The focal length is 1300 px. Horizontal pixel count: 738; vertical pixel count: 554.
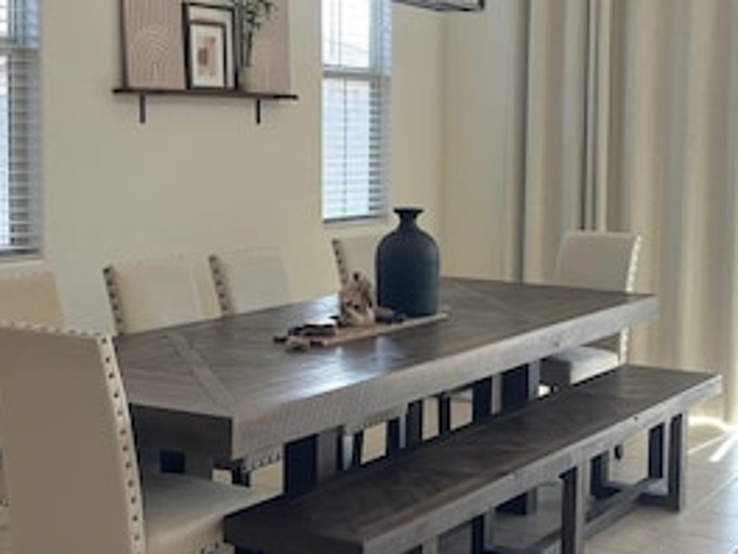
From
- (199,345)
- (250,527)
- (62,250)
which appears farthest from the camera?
(62,250)

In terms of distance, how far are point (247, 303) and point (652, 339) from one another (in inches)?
89.8

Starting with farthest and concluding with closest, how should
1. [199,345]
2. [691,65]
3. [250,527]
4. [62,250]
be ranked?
1. [691,65]
2. [62,250]
3. [199,345]
4. [250,527]

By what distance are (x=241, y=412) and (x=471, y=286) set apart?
7.82ft

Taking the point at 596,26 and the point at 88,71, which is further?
the point at 596,26

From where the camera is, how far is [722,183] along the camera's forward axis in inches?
233

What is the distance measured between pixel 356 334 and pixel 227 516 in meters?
0.90

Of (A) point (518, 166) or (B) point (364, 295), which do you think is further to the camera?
(A) point (518, 166)

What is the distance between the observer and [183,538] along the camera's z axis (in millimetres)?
3156

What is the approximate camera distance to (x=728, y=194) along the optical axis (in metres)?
5.90

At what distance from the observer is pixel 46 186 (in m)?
4.72

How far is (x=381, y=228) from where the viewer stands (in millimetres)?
6492

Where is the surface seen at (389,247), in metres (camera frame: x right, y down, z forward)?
(0.07, -0.10, 4.37)

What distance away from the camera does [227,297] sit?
473 cm

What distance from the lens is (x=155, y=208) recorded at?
5.14 metres

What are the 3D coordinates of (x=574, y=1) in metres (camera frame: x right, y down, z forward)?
(1.00, -1.34, 6.21)

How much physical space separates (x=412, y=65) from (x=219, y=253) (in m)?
1.95

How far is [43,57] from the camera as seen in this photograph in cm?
467

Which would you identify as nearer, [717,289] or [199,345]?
[199,345]

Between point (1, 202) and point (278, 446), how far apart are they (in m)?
2.04

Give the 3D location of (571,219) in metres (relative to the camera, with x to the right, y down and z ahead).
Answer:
(1.00, -0.28, 6.30)

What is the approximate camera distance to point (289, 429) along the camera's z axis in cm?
306

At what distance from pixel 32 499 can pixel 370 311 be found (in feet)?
4.39
